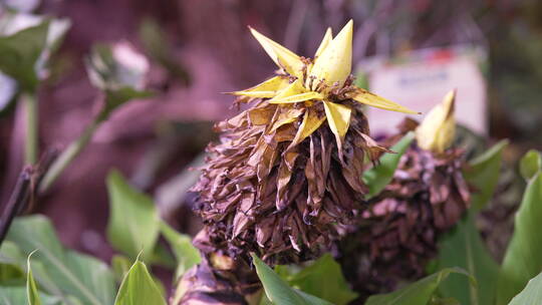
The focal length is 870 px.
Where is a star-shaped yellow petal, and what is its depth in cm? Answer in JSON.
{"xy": [379, 101], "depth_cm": 62.9}
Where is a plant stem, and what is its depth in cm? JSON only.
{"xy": [68, 156], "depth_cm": 98.8}
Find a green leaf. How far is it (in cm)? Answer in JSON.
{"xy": [130, 219], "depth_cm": 93.1}
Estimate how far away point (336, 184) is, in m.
0.631
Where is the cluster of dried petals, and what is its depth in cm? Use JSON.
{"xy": [291, 158], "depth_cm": 61.5}
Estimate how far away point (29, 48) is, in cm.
92.1
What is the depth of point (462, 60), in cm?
107.7
